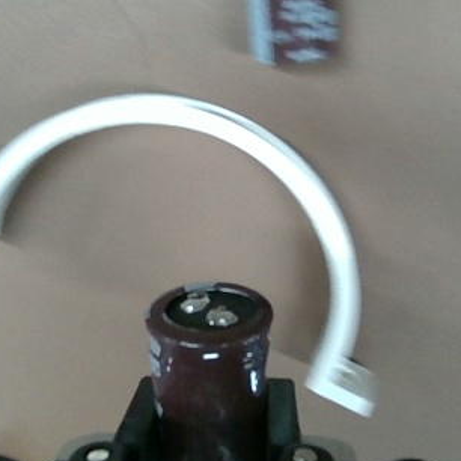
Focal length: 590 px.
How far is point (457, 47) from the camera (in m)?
0.215
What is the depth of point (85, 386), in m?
0.277
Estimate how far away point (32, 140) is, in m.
0.214
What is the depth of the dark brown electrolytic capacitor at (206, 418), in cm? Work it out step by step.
Actual size ≈ 2.4 cm
Edges: (160, 418), (264, 418)
Apparent size = 264 - 160 = 104 px
Distance from the camera = focal length × actual size / apparent size = 590 × 2.4 / 104 = 13.6 cm
